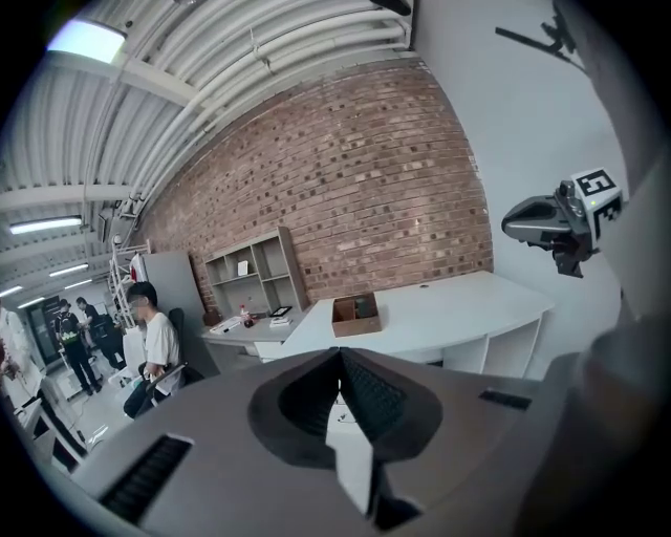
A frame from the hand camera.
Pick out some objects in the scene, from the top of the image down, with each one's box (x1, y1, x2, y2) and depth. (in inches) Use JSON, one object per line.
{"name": "grey shelf unit", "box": [205, 228, 309, 317], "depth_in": 47.8}
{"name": "white card", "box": [238, 261, 248, 276], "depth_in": 46.3}
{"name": "brown cardboard box", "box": [332, 293, 382, 338], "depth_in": 24.1}
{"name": "white book", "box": [270, 318, 293, 327], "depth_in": 35.6}

